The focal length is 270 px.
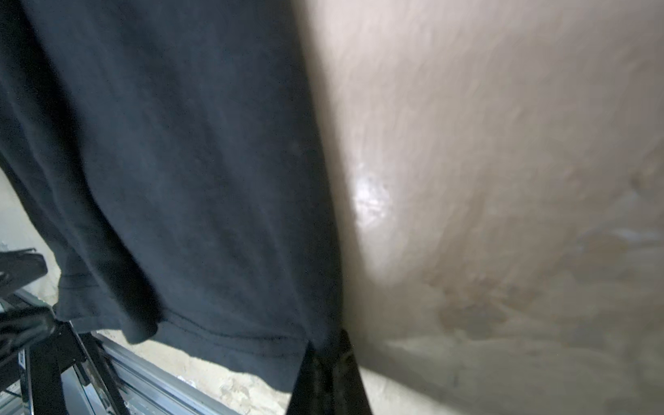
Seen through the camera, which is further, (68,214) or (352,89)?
(68,214)

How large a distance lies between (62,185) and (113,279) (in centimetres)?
4.4

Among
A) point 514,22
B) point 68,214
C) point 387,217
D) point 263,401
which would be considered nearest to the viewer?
point 514,22

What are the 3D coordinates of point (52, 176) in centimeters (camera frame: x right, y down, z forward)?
(-11.3, -1.2, 10.7)

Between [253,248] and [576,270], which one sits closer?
[576,270]

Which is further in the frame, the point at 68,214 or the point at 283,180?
the point at 68,214

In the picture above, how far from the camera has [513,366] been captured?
7.1cm

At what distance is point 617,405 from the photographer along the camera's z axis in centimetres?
6.4

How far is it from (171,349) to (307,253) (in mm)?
147

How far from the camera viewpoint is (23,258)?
144 mm

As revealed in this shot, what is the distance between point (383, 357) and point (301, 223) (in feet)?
0.17

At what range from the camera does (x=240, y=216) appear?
0.08 metres

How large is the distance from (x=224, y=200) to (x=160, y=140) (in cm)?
2.4

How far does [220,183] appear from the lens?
3.16 inches

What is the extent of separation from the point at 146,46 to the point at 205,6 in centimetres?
2.3

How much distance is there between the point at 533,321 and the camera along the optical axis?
65 mm

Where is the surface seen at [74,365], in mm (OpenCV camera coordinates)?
(-234, 134, 247)

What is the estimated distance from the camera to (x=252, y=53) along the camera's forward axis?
0.06 m

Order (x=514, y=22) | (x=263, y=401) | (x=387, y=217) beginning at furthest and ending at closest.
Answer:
(x=263, y=401) → (x=387, y=217) → (x=514, y=22)

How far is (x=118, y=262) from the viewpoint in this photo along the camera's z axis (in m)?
0.12

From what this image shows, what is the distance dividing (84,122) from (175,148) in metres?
0.05

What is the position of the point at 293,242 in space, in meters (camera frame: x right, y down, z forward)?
(-0.011, 0.009, 0.080)

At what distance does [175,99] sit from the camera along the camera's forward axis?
72 millimetres
